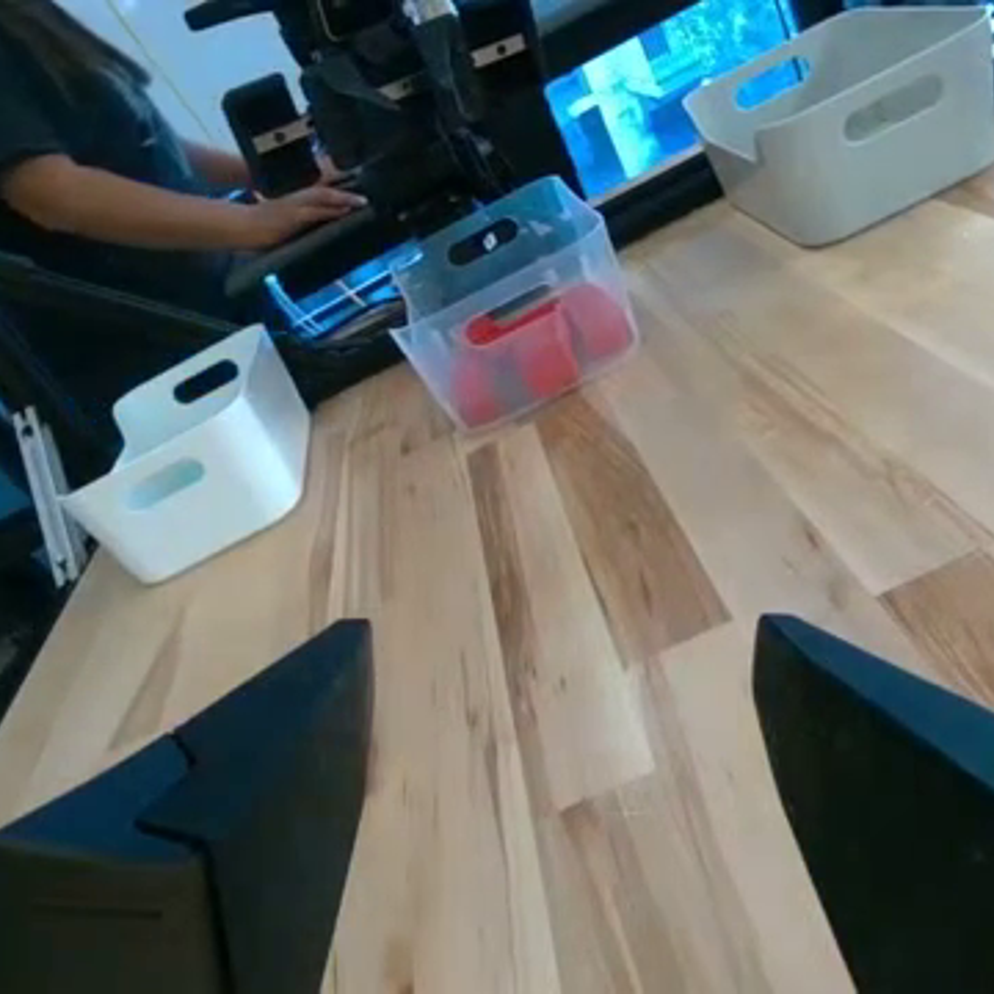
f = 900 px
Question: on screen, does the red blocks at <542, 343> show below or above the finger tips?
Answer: above

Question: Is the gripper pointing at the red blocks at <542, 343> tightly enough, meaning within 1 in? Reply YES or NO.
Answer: NO

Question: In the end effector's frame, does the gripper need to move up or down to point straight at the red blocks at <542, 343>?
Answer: down

